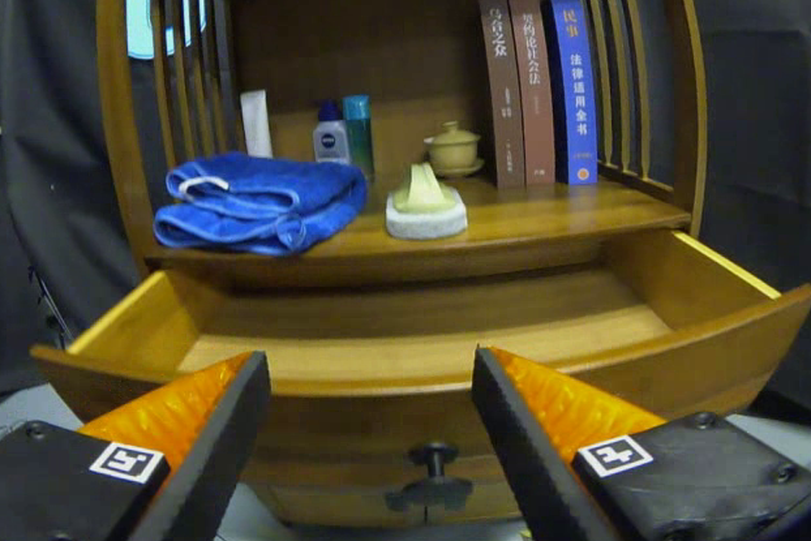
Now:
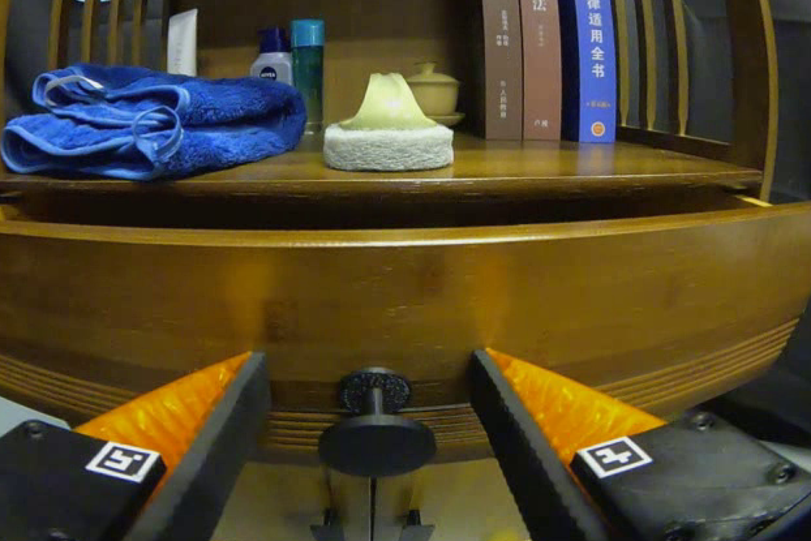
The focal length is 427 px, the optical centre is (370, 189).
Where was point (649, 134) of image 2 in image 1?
[623, 175]
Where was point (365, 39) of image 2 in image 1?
[400, 101]
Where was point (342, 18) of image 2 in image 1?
[379, 84]
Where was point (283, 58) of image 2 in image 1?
[339, 126]
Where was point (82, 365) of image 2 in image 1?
hidden
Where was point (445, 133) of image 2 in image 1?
[461, 211]
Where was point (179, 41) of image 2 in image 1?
[253, 117]
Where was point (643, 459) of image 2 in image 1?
on the gripper
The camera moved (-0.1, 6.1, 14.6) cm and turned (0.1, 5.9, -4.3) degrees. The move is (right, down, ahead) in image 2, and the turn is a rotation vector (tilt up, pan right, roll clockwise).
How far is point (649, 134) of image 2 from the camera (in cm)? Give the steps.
Same point in image 1: (623, 175)
Lens distortion: too large to triangulate
Depth ≈ 33.3 cm
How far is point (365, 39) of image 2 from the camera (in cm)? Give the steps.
Same point in image 1: (400, 101)
Lens distortion: too large to triangulate
Depth ≈ 51.1 cm
